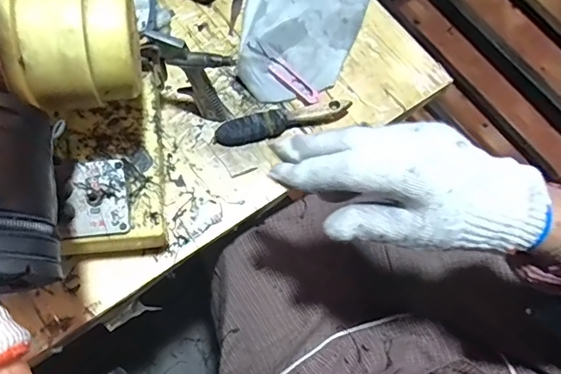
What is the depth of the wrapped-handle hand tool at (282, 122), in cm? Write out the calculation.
Edges: (214, 138), (351, 102)
Actual size parallel to the image plane ≈ 15.6 cm
Size in pixels = √((351 - 214)² + (138 - 102)²) = 142 px
Focal length ≈ 460 px
Distance from the camera = focal length × actual size / size in pixels = 460 × 15.6 / 142 = 50.5 cm
